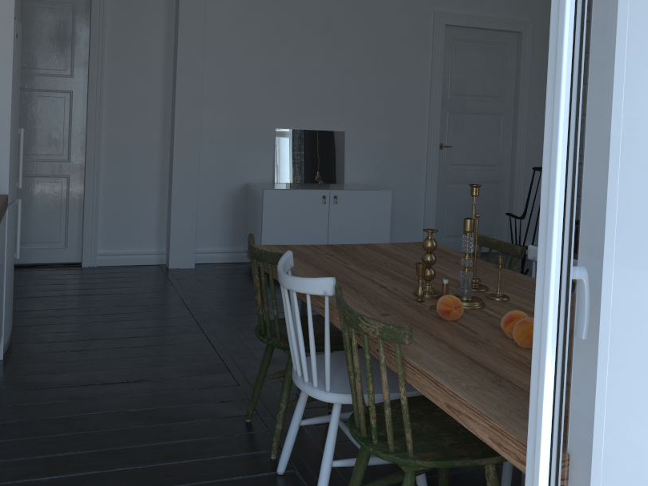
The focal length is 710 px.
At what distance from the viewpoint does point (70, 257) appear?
6056 mm

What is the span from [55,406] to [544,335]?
8.74 feet

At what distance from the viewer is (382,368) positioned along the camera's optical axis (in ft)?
6.47

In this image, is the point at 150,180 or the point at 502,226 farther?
the point at 502,226

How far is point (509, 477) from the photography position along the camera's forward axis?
2703mm

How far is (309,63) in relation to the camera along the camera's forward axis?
6.45 metres

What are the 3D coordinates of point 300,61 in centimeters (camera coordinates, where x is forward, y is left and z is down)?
(641, 21, -169)

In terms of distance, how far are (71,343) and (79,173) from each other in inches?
88.8

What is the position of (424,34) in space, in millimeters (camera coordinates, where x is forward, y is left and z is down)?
(6814, -1007, -2064)

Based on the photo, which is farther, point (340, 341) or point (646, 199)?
point (646, 199)

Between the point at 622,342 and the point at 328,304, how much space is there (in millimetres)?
13999

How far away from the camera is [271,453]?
293cm

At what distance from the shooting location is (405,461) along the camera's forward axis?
6.60 ft

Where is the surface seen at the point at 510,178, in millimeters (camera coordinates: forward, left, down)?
(7519, -1980, -682)

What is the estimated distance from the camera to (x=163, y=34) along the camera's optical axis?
592 centimetres

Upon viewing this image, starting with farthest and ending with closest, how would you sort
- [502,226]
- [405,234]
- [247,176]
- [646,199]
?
[646,199] > [502,226] > [405,234] > [247,176]

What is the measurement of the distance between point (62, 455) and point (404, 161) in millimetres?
4786

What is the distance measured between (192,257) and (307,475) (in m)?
3.62

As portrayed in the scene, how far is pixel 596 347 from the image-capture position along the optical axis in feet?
48.5

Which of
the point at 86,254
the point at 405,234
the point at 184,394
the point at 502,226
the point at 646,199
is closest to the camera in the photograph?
the point at 184,394

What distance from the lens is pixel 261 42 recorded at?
20.5 ft

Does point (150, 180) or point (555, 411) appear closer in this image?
point (150, 180)

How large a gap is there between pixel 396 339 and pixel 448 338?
33 cm
